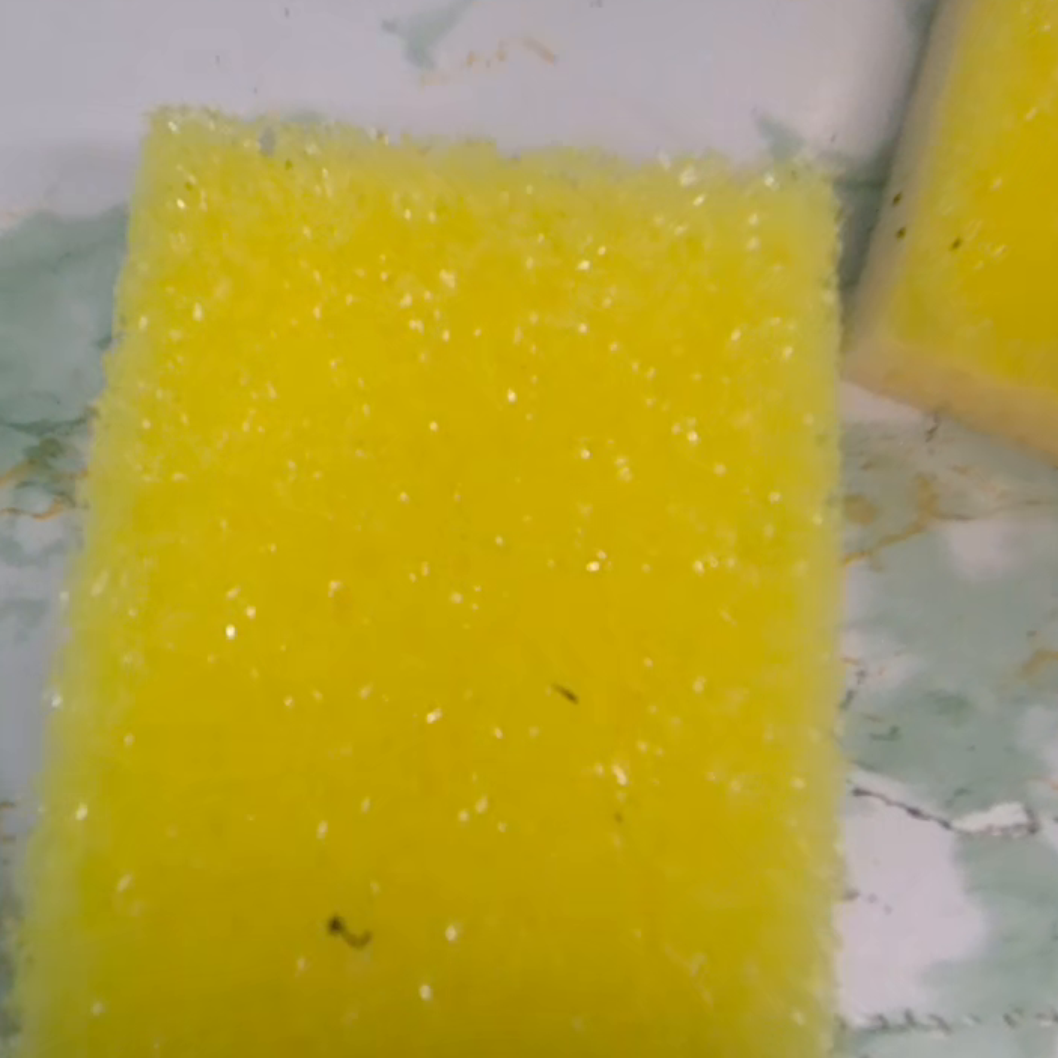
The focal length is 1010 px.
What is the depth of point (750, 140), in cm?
15.9
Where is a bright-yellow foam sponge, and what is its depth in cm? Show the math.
Position in the image: (423, 938)
Edge pixels: (41, 814), (832, 849)
Span in the image = sqrt((832 - 41)^2 + (849 - 814)^2) = 792 px
Physical span: about 6.6 cm
Distance = focal length * physical span / span in the image = 1010 * 6.6 / 792 = 8.4 cm
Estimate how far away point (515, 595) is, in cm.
8.8
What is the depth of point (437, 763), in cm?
8.5
